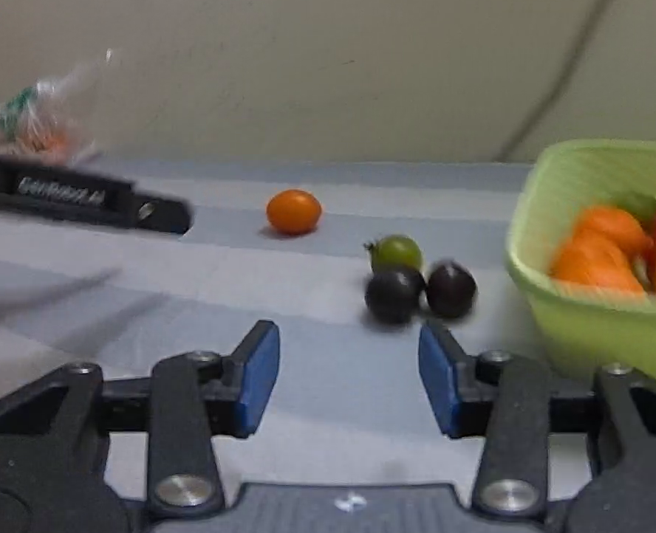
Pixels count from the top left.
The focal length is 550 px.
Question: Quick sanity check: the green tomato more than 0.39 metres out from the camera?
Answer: nope

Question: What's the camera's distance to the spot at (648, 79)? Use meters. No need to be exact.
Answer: 0.36 metres

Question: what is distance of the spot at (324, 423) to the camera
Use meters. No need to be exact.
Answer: 0.20 metres

